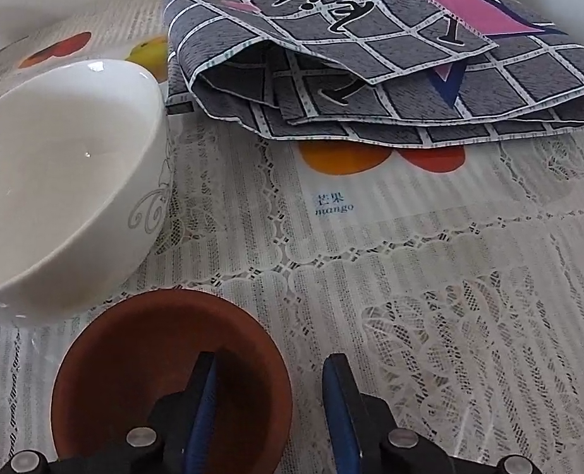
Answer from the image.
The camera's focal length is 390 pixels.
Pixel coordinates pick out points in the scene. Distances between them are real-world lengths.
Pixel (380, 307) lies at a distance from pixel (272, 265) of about 45 mm.
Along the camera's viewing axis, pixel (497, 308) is 135 mm out.
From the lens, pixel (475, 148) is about 186 mm away.
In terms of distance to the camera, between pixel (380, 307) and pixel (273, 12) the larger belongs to pixel (273, 12).
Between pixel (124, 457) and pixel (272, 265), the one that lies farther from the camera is pixel (272, 265).
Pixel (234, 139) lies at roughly 192 mm from the camera.
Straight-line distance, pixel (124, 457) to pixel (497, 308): 135 mm.
